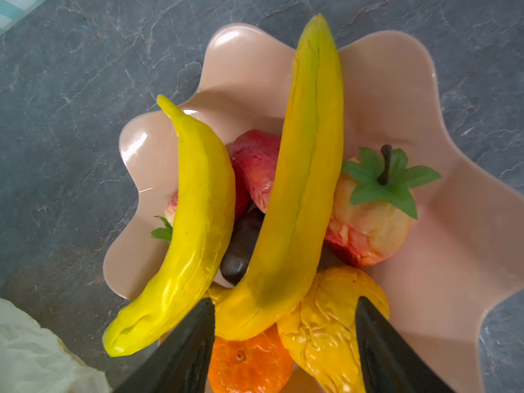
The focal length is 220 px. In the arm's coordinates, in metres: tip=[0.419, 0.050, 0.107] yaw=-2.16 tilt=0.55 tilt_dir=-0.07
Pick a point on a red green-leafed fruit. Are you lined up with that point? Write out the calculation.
Red green-leafed fruit: pixel (370, 221)
Spot straight below the gripper: (295, 298)
Error right in the picture ≈ 0.036 m
Error up in the picture ≈ 0.036 m
Picture right, in the arm's axes = (cos(yaw), sin(yaw)) = (cos(-2.16), sin(-2.16)) = (-0.556, -0.831)
Picture up, in the arm's axes = (-sin(yaw), cos(yaw)) = (0.831, -0.556)
Move = error right × picture right + error up × picture up = 0.036 × (-0.556, -0.831) + 0.036 × (0.831, -0.556) = (0.010, -0.050) m
Target = tip + move = (0.419, 0.050) + (0.010, -0.050) = (0.429, 0.000) m
Distance to move = √(0.010² + (-0.050)²) = 0.051 m
Lined up (within 0.02 m)? 0.051 ≥ 0.02, so no
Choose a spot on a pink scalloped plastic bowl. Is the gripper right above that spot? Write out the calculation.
Pink scalloped plastic bowl: pixel (485, 238)
Spot straight below the gripper: (295, 298)
Error right in the picture ≈ 0.089 m
Error up in the picture ≈ 0.029 m
Picture right, in the arm's axes = (cos(yaw), sin(yaw)) = (cos(-2.16), sin(-2.16)) = (-0.556, -0.831)
Picture up, in the arm's axes = (-sin(yaw), cos(yaw)) = (0.831, -0.556)
Move = error right × picture right + error up × picture up = 0.089 × (-0.556, -0.831) + 0.029 × (0.831, -0.556) = (-0.025, -0.090) m
Target = tip + move = (0.419, 0.050) + (-0.025, -0.090) = (0.394, -0.040) m
Distance to move = √((-0.025)² + (-0.090)²) = 0.093 m
Lined up (within 0.02 m)? 0.093 ≥ 0.02, so no
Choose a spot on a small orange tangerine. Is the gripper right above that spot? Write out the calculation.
Small orange tangerine: pixel (247, 360)
Spot straight below the gripper: (295, 298)
Error right in the picture ≈ -0.036 m
Error up in the picture ≈ -0.049 m
Picture right, in the arm's axes = (cos(yaw), sin(yaw)) = (cos(-2.16), sin(-2.16)) = (-0.556, -0.831)
Picture up, in the arm's axes = (-sin(yaw), cos(yaw)) = (0.831, -0.556)
Move = error right × picture right + error up × picture up = -0.036 × (-0.556, -0.831) + (-0.049) × (0.831, -0.556) = (-0.021, 0.057) m
Target = tip + move = (0.419, 0.050) + (-0.021, 0.057) = (0.398, 0.107) m
Distance to move = √((-0.021)² + 0.057²) = 0.061 m
Lined up (within 0.02 m)? 0.061 ≥ 0.02, so no
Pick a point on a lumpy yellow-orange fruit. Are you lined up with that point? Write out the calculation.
Lumpy yellow-orange fruit: pixel (329, 323)
Spot straight below the gripper: (295, 298)
Error right in the picture ≈ 0.016 m
Error up in the picture ≈ -0.013 m
Picture right, in the arm's axes = (cos(yaw), sin(yaw)) = (cos(-2.16), sin(-2.16)) = (-0.556, -0.831)
Picture up, in the arm's axes = (-sin(yaw), cos(yaw)) = (0.831, -0.556)
Move = error right × picture right + error up × picture up = 0.016 × (-0.556, -0.831) + (-0.013) × (0.831, -0.556) = (-0.020, -0.006) m
Target = tip + move = (0.419, 0.050) + (-0.020, -0.006) = (0.399, 0.044) m
Distance to move = √((-0.020)² + (-0.006)²) = 0.021 m
Lined up (within 0.02 m)? 0.021 ≥ 0.02, so no
